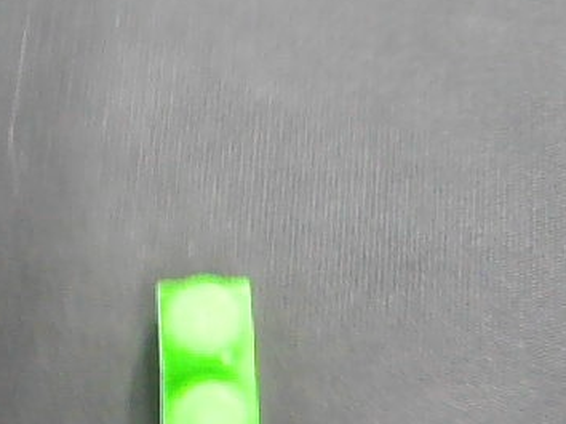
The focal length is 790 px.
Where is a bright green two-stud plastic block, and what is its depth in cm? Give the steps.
Pixel: (208, 376)
Opposite edges: (160, 378), (258, 374)
Size in the image = sqrt((258 - 160)**2 + (378 - 374)**2) = 98 px
Real size ~ 3.2 cm
Distance from the camera = focal length * real size / size in the image = 790 * 3.2 / 98 = 25.8 cm
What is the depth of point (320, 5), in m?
0.325
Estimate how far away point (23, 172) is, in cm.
29.6
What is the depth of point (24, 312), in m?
0.284
